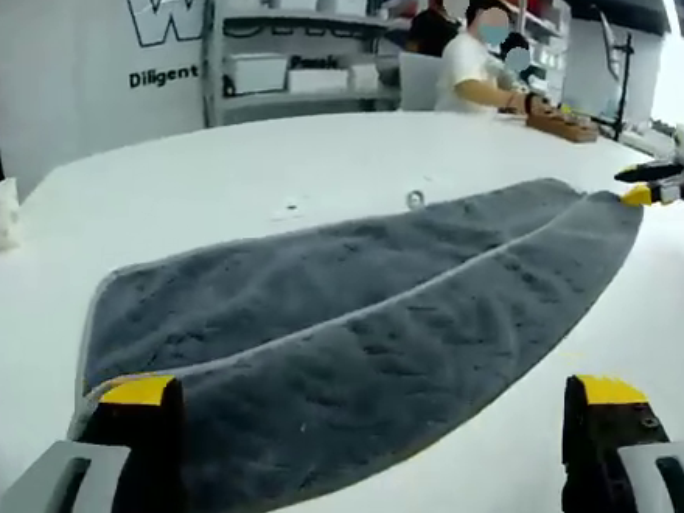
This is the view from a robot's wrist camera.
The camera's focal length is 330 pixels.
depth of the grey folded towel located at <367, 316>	23 centimetres
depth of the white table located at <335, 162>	54 centimetres
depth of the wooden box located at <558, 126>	102 centimetres
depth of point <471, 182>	48 centimetres
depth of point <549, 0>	302 centimetres
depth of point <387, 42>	254 centimetres
